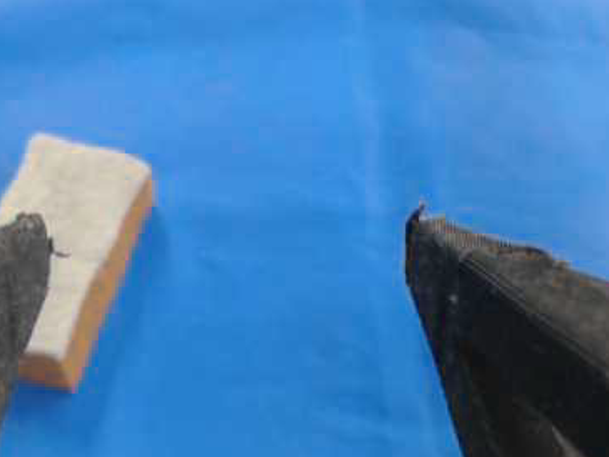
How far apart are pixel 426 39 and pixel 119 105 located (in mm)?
164

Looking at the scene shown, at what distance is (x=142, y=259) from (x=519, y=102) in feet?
0.672

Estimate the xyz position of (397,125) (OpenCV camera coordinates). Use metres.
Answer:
(0.045, -0.050, 0.523)

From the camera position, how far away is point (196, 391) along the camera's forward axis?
1.431 ft

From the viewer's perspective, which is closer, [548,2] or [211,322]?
[211,322]

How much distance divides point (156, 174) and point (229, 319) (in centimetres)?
8.6

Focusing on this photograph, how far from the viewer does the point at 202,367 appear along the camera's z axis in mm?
442

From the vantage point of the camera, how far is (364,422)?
17.01 inches

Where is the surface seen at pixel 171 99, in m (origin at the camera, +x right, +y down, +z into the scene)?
(-0.066, -0.065, 0.525)

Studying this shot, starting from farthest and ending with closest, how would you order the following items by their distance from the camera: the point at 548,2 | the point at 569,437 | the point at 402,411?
the point at 548,2, the point at 402,411, the point at 569,437

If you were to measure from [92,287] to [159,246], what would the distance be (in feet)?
0.171

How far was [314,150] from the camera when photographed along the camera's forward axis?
1.676ft

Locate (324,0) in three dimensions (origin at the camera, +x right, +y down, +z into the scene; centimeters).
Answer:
(1.1, -12.3, 57.1)

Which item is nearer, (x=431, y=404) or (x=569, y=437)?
(x=569, y=437)

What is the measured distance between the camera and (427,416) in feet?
1.426

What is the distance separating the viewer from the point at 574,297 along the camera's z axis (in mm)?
121

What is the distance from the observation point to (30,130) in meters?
0.509

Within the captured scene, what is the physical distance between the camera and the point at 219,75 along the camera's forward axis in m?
0.536

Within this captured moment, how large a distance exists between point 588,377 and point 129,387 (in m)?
0.352

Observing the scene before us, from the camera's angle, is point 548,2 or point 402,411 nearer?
point 402,411

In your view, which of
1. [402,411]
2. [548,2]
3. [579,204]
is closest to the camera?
[402,411]

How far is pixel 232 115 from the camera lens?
0.521 metres

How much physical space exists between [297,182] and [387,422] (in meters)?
0.125
